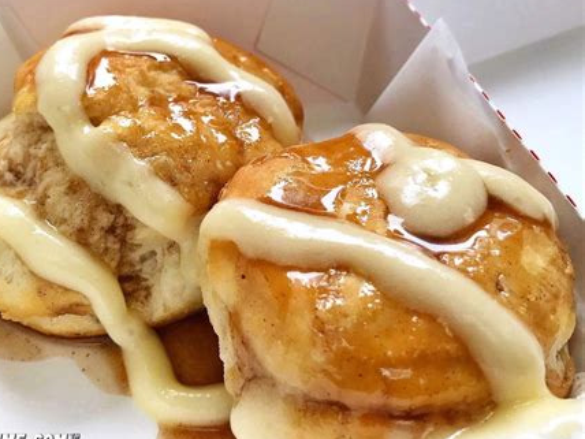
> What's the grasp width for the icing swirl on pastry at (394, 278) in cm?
0.9
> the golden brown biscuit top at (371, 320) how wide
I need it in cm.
6.7
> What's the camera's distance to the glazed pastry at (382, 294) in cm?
22.4
